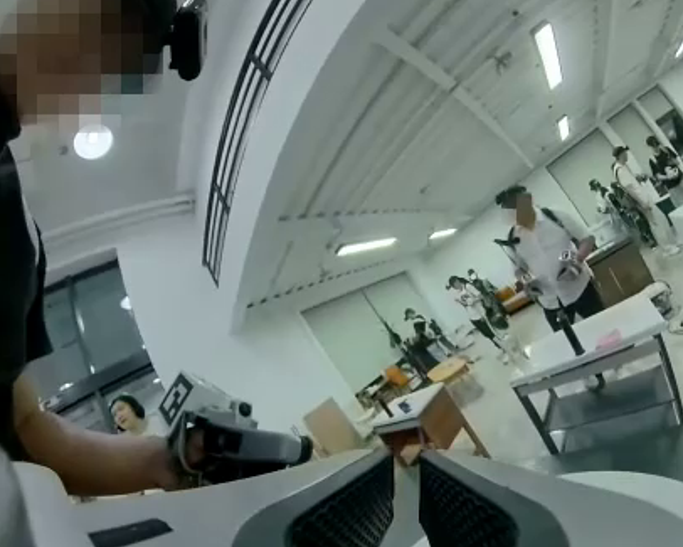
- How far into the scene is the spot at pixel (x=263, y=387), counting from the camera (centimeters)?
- About 343.8 cm
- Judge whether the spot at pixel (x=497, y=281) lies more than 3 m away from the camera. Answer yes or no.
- Yes
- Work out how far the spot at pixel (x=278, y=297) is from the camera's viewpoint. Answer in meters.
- About 4.402 m
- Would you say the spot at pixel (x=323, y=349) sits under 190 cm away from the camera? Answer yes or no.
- No
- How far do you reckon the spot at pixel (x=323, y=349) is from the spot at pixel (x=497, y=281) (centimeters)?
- About 410.4 cm
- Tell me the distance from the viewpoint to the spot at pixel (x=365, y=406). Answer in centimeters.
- About 381.8 cm
